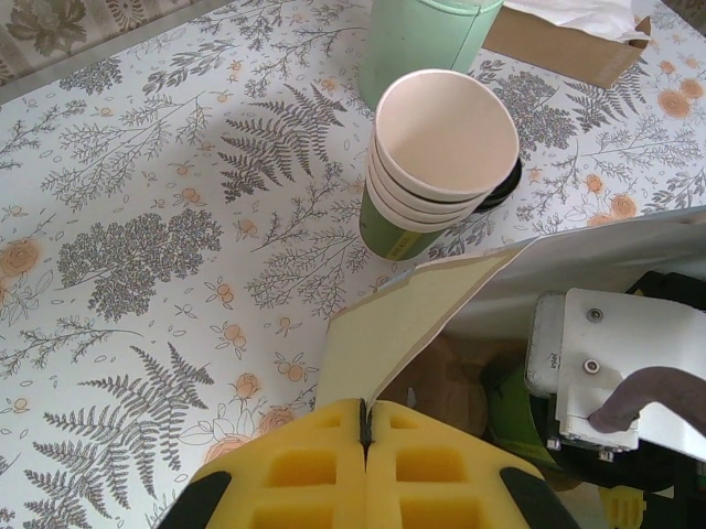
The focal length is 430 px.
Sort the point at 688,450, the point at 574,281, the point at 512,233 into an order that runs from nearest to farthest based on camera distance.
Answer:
1. the point at 688,450
2. the point at 574,281
3. the point at 512,233

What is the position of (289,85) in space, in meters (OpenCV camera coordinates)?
(-0.069, -0.185, 0.440)

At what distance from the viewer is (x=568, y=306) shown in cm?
16.5

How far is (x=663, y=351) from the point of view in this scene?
0.502ft

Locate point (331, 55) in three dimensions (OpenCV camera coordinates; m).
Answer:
(-0.027, -0.226, 0.461)

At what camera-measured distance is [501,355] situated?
1.012 feet

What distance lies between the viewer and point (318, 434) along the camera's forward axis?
7.5 centimetres

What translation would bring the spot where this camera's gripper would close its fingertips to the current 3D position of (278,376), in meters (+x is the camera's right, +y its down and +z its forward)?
(-0.064, 0.055, 0.250)

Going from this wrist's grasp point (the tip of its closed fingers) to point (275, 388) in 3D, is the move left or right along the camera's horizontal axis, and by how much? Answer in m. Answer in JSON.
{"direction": "left", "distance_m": 0.066}

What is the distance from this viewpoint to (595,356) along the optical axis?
0.518 ft

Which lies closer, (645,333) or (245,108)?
(645,333)

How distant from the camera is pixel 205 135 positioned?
40.8 centimetres

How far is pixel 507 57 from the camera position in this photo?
49.7cm

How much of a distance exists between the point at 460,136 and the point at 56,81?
384mm

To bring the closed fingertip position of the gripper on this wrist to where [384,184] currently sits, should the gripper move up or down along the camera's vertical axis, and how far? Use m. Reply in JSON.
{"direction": "up", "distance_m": 0.084}

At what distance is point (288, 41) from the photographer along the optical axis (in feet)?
1.509

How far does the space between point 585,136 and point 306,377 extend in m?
0.398

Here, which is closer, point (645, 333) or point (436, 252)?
point (645, 333)

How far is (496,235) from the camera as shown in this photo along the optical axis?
41.6 cm

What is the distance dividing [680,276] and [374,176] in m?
0.170

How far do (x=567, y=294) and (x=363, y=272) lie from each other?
0.230m

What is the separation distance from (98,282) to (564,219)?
0.434 m

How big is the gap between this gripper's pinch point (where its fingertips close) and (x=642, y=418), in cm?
11.2

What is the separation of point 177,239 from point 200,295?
0.181 ft

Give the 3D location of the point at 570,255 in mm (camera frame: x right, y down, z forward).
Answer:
(88, -4, 175)

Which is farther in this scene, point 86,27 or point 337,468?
point 86,27

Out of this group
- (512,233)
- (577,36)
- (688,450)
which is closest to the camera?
(688,450)
